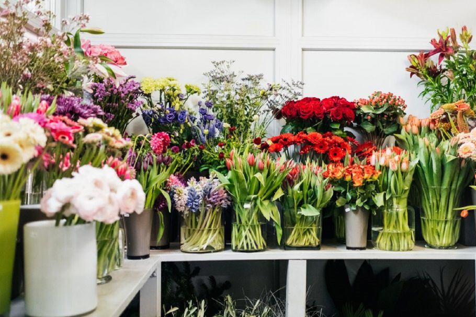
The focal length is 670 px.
The pink ranunculus bouquet located at column 92, row 197 nearer to the lens than the clear glass vase located at column 108, row 250?
Yes

What is the depth value of the purple statice located at column 76, row 107?
214 centimeters

What's the distance from my viewpoint to pixel column 23, row 136?
178 centimeters

How far is the pink ranunculus bouquet located at column 92, row 197 away from the clear glass vase located at column 108, row 250?
45 centimeters

What distance is pixel column 206, row 28 from the camera at?
328 centimeters

How far does the purple statice located at column 76, row 107 sit from pixel column 206, row 28?
128 centimeters

